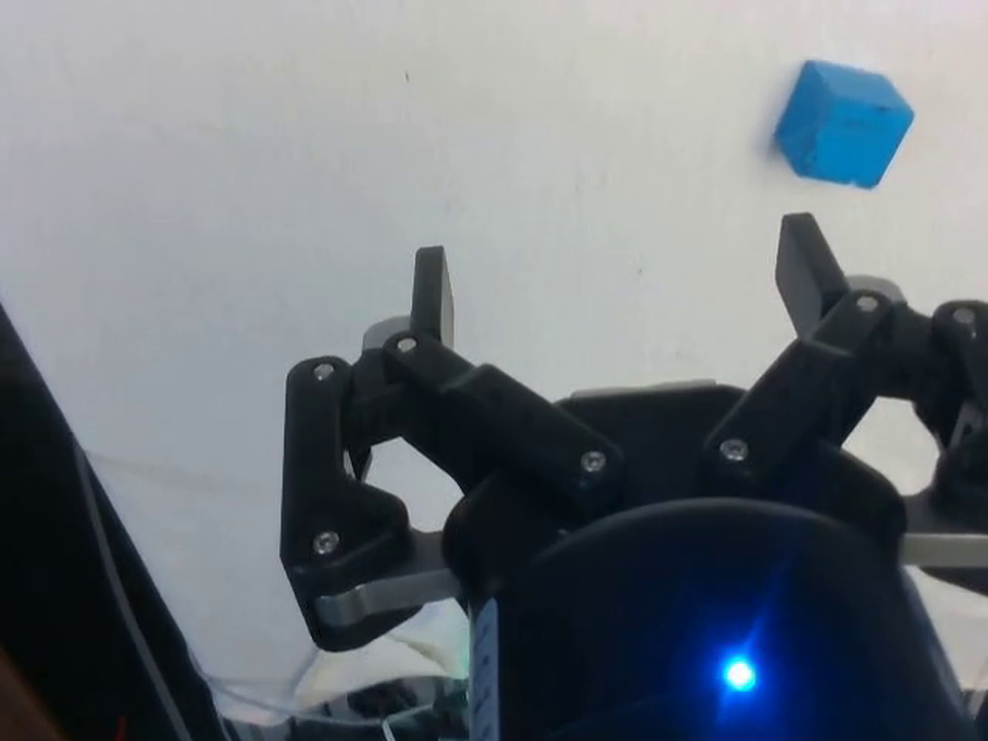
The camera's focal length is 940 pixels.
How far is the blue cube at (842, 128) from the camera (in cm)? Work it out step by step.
Real size ~ 6.8 cm
Edge pixels: (820, 179), (867, 71)
Apparent size = sqrt((867 - 820)**2 + (179 - 71)**2) = 118 px
Distance from the camera = focal length * real size / apparent size = 940 * 6.8 / 118 = 54.2 cm
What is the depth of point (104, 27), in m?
0.51
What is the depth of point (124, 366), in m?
0.67
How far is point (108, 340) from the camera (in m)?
0.65
